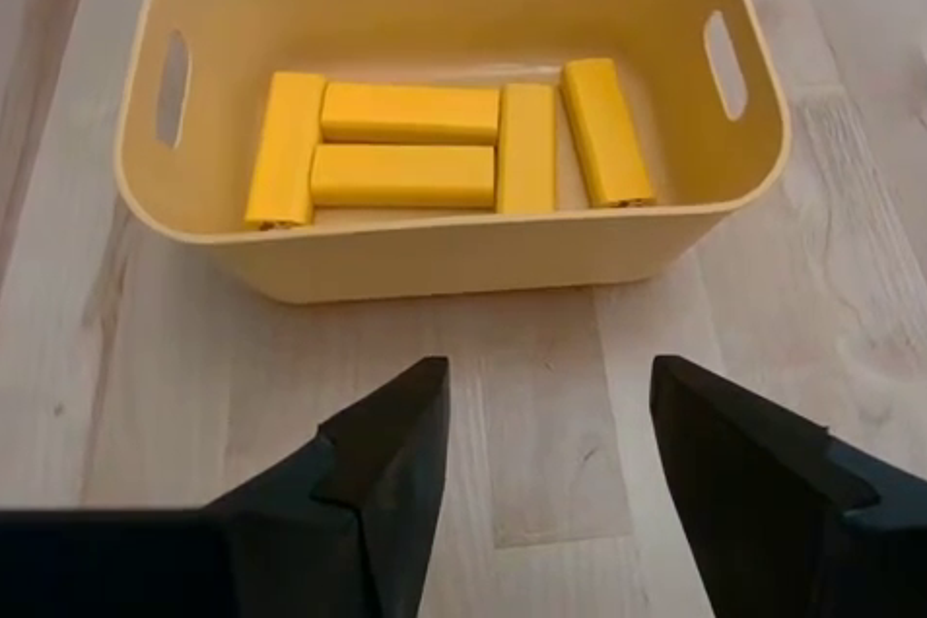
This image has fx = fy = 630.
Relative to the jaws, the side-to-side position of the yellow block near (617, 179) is 3.8 cm right.
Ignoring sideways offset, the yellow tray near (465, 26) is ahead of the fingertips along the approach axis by 20.1 cm.
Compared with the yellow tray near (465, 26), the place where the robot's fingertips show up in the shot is lower.
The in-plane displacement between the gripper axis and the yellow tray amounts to 2.5 cm left and 6.0 cm up.
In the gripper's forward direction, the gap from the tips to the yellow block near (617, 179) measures 15.4 cm.
